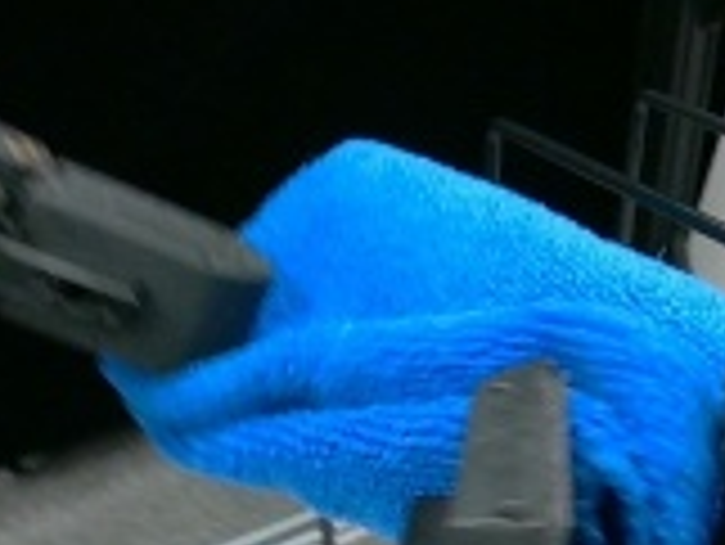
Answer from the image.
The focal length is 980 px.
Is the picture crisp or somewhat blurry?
Somewhat blurry
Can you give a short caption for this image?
Robot gripper at a fluffy blue cloth
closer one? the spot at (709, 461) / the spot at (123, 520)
The nearer one is the spot at (709, 461).
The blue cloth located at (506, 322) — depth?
0.130 metres from the camera.
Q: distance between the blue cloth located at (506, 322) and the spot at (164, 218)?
That's roughly 0.071 metres.
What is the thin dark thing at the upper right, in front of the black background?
A dark rail or rack frame
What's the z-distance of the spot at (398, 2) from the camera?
It's 1.345 metres away.
